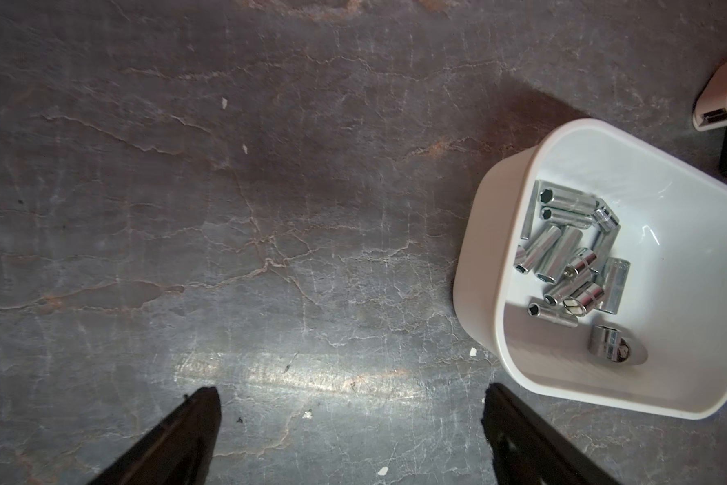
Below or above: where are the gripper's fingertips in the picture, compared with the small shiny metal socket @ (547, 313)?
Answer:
Below.
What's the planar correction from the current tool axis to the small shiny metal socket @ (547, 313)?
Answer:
Right by 17.2 cm / down by 7.1 cm.
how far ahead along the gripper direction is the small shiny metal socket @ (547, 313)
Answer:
About 12.5 cm.
